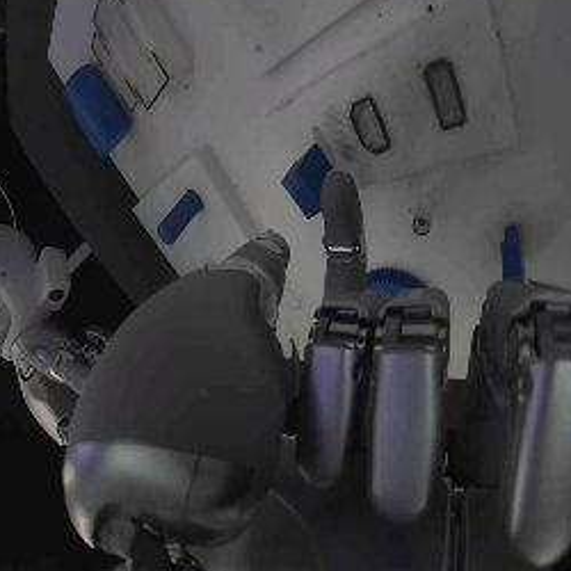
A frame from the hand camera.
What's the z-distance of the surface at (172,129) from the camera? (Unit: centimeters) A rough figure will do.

21 centimeters

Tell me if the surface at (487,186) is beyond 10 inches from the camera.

no

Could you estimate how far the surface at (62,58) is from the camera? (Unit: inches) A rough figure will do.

9 inches

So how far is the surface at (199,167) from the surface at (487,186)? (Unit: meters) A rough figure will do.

0.18 meters

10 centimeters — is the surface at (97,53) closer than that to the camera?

no

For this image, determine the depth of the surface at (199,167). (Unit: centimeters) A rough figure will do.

21 centimeters

